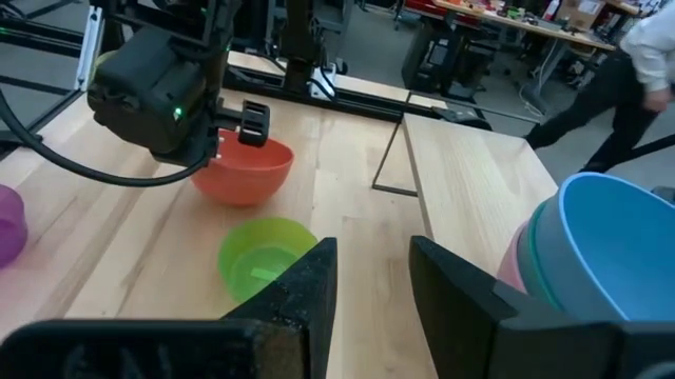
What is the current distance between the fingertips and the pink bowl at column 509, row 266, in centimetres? 15.7
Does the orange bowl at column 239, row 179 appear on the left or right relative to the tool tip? left
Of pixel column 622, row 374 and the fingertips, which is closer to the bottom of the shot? Pixel column 622, row 374
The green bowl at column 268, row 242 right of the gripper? No
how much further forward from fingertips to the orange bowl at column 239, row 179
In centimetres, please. 30.2
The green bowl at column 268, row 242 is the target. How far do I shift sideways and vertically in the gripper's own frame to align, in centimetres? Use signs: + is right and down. [-9.9, 15.7]
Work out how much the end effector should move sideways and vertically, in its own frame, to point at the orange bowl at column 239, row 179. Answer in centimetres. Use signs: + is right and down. [-12.9, 7.5]
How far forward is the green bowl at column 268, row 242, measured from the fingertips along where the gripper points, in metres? 0.293
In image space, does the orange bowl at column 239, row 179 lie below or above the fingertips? Above
